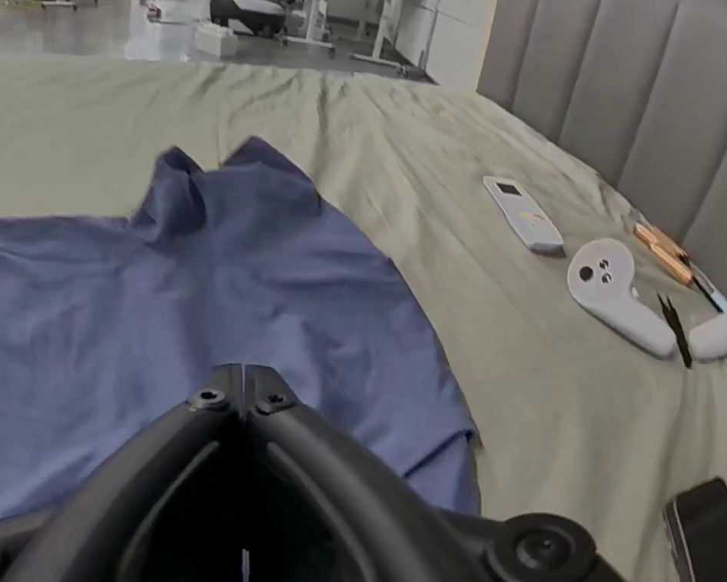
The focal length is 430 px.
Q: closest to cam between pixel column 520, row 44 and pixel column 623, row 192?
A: pixel column 623, row 192
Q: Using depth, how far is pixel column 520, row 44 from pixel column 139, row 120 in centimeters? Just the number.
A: 76.0
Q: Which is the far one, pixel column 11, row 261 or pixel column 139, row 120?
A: pixel column 139, row 120
